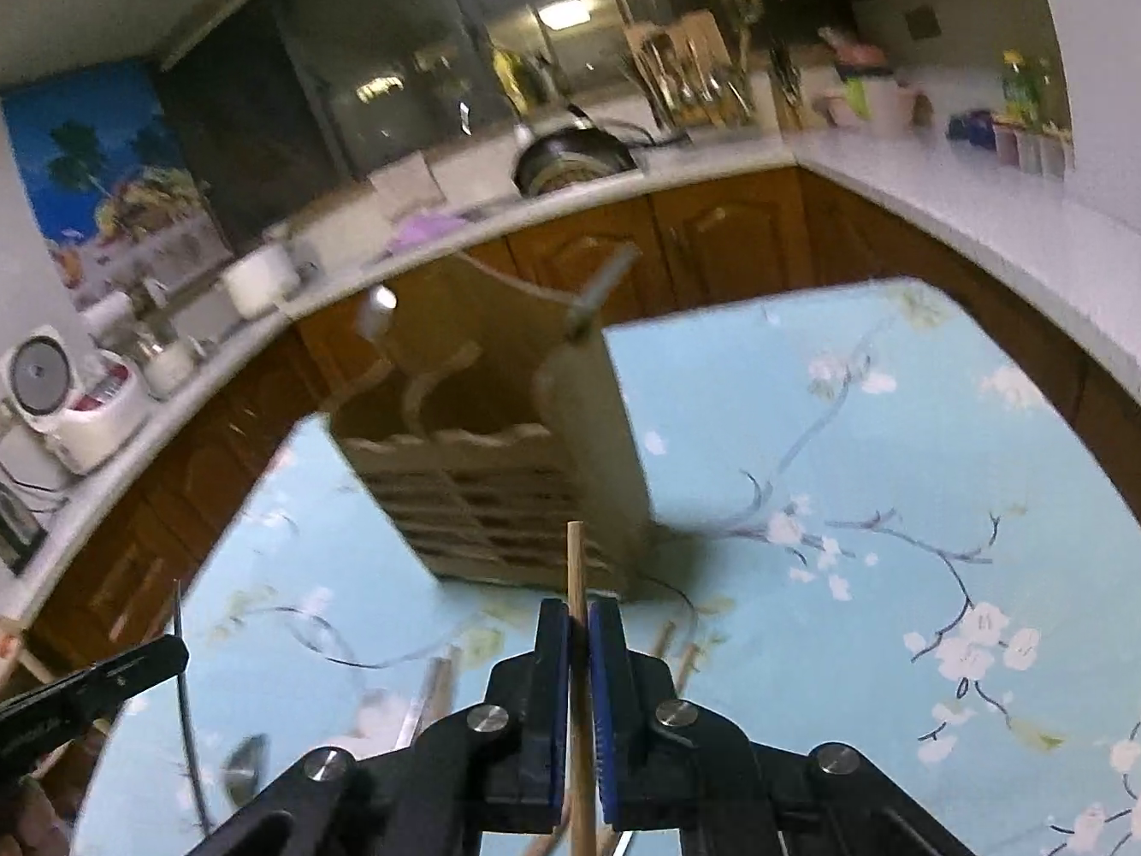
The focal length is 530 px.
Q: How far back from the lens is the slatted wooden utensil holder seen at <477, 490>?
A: The camera is 24.4 centimeters from the slatted wooden utensil holder seen at <477, 490>.
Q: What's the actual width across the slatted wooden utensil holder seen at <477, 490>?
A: The slatted wooden utensil holder seen at <477, 490>: about 17.0 centimeters.
